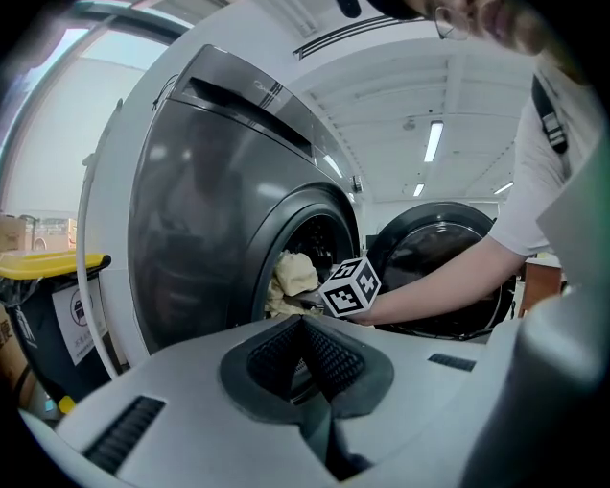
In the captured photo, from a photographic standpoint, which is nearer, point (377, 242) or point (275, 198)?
point (275, 198)

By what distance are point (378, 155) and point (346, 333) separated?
12.066 ft

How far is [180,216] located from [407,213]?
49.7 cm

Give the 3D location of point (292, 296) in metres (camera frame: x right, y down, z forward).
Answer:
(-0.027, 0.109, 0.292)

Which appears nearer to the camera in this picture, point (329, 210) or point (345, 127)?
point (329, 210)

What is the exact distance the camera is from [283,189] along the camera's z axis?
6.51 inches

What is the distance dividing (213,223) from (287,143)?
134mm

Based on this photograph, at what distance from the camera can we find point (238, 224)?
12.6 cm

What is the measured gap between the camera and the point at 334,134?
207.7 cm

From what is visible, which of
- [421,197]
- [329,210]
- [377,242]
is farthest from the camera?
[421,197]

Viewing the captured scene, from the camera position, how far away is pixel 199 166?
9.3 centimetres

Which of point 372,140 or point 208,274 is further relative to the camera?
point 372,140

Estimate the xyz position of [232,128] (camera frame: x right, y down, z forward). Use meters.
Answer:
(-0.069, -0.110, 0.108)

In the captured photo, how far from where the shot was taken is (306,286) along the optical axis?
0.990 feet

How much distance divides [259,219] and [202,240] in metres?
0.059

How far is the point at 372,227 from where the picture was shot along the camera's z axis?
5417 mm

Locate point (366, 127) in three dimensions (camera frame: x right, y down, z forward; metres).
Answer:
(1.036, -1.956, 1.939)

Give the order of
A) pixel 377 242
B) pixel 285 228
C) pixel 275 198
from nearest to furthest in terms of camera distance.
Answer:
pixel 275 198 → pixel 285 228 → pixel 377 242

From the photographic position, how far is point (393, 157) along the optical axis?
2.657 m

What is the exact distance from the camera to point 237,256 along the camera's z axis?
127mm

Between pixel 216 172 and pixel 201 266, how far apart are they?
0.260 ft

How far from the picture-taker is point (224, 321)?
115 mm

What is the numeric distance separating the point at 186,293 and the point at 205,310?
0.074ft
